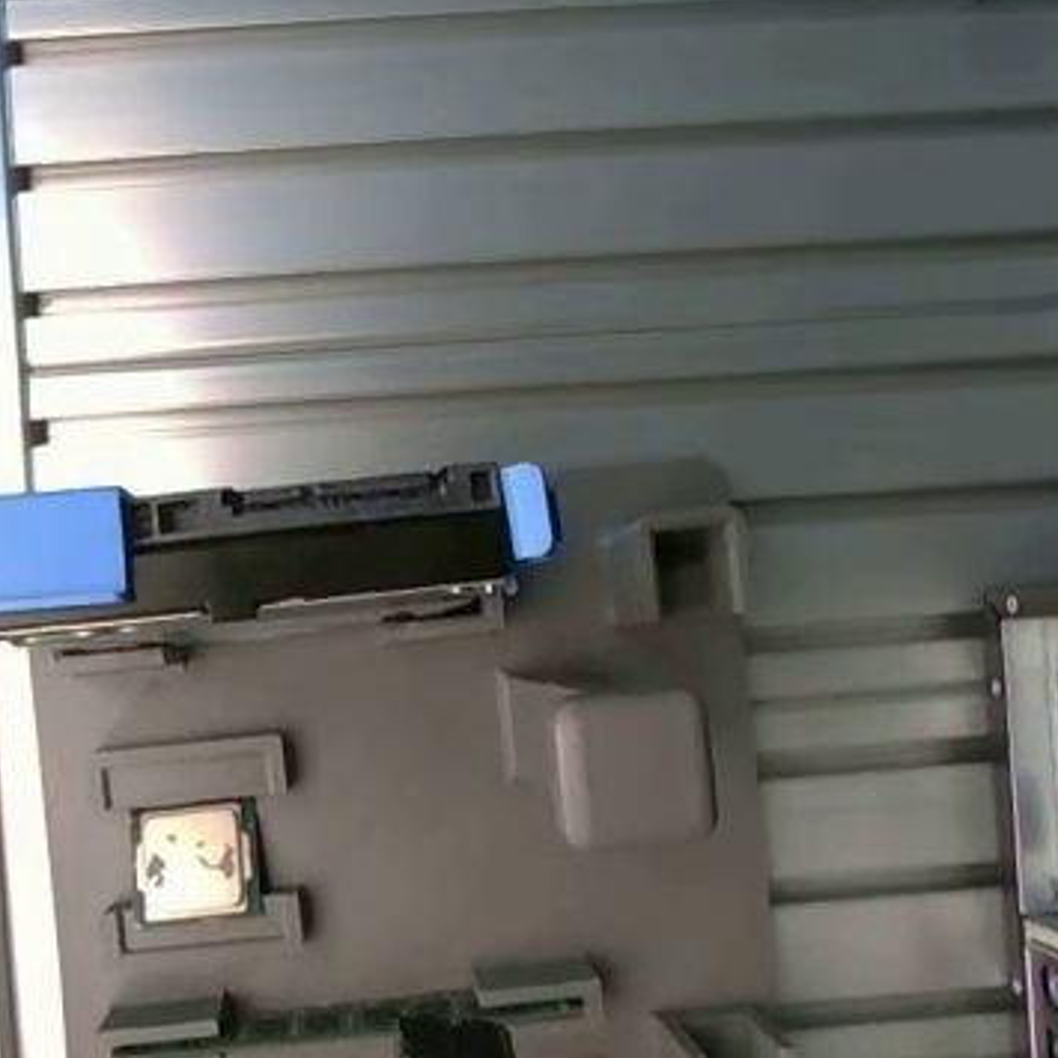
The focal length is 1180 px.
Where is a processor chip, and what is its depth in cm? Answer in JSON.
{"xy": [195, 862], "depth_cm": 35.1}
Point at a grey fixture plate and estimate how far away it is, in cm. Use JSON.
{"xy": [377, 785], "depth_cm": 36.1}
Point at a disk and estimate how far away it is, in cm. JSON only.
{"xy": [225, 546], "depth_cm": 21.2}
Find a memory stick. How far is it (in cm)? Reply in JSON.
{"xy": [314, 1020], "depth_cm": 34.9}
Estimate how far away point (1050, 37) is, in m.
0.37
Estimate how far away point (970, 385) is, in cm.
37.2
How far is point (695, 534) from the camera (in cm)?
33.7
